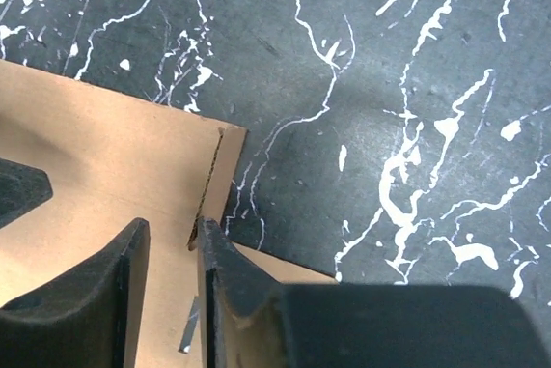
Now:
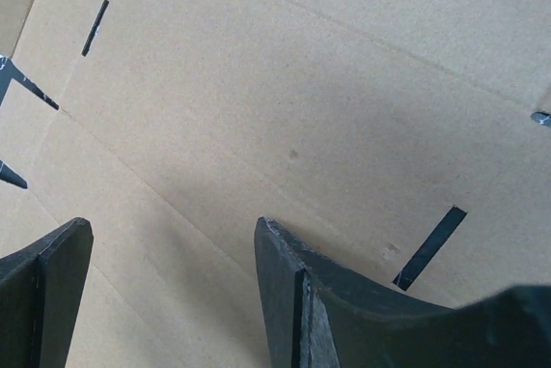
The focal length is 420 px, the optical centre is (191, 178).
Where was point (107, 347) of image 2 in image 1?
out of view
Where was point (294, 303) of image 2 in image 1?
on the gripper
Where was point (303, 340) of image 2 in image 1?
on the gripper
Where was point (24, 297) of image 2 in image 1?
on the gripper
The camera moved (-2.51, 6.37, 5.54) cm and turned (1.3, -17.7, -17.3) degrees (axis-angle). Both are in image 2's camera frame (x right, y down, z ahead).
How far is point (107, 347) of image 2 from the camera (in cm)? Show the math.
Match in image 1: out of view, so can't triangulate
Estimated depth ≈ 19.8 cm
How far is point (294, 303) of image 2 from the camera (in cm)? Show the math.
Match in image 1: it moves with the camera, so can't triangulate
Estimated depth ≈ 9.5 cm
